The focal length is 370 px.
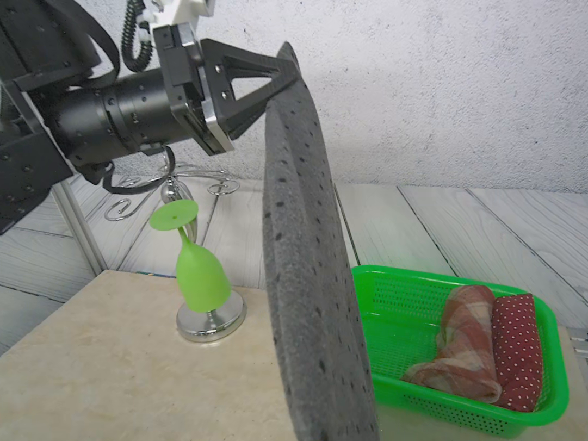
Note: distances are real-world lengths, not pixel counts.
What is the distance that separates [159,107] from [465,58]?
1.511 ft

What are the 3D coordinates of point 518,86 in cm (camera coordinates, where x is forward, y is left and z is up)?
(54.0, -33.9, 18.6)

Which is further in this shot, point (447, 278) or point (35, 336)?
point (35, 336)

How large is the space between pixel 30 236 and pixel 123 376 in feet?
1.354

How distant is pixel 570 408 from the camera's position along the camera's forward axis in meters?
0.499

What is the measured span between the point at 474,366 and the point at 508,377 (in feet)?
0.190

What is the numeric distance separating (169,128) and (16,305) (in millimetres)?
753

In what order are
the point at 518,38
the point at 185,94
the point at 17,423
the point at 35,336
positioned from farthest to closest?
the point at 35,336 > the point at 17,423 > the point at 518,38 > the point at 185,94

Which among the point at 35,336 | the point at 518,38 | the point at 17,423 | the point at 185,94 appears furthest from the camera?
the point at 35,336

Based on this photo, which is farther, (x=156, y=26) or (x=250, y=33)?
(x=250, y=33)

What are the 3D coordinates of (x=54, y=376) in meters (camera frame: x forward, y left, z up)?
(0.674, 0.427, -0.264)

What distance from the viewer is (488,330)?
53.5cm

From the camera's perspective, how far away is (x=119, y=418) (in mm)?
585

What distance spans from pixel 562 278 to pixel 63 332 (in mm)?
972

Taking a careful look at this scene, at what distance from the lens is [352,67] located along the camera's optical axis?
601mm

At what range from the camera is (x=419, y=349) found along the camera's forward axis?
0.621 metres

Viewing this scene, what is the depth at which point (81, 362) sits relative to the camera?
693 millimetres

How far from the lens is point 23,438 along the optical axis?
0.580 m

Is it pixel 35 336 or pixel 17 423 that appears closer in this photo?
pixel 17 423

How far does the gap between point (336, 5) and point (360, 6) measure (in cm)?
3.6

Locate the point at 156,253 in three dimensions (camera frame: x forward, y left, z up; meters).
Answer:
(0.930, 0.335, -0.082)

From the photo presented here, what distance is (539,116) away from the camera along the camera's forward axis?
1.797 feet

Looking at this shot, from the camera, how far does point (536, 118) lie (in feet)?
1.808
